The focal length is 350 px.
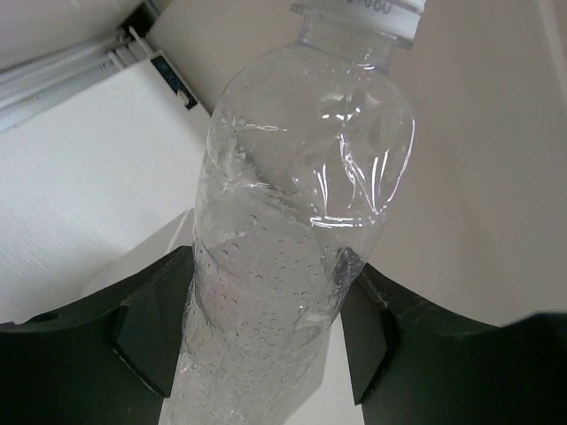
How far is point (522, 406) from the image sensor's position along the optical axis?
0.041 metres

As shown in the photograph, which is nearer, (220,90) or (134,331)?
(134,331)

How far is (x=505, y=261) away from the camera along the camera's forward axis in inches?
23.19

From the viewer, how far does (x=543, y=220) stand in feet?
1.670

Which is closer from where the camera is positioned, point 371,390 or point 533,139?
point 371,390

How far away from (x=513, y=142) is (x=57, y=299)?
2.087ft

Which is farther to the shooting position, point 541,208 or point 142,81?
point 142,81

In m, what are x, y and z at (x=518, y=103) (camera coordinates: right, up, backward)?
(0.301, 0.140, -0.428)

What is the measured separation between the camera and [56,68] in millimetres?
527

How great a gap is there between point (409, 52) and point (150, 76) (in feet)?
1.424

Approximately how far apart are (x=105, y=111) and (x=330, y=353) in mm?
671

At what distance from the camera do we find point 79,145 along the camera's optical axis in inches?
19.96

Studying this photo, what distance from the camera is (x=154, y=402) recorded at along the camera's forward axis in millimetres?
105

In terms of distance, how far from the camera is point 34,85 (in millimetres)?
499

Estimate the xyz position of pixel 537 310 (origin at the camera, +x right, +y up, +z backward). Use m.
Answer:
(0.471, -0.171, -0.622)

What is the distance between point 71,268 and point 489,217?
0.626 metres

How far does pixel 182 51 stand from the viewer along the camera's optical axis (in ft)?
2.084

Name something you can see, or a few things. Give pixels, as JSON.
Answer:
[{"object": "unlabelled clear plastic bottle", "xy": [291, 220]}]
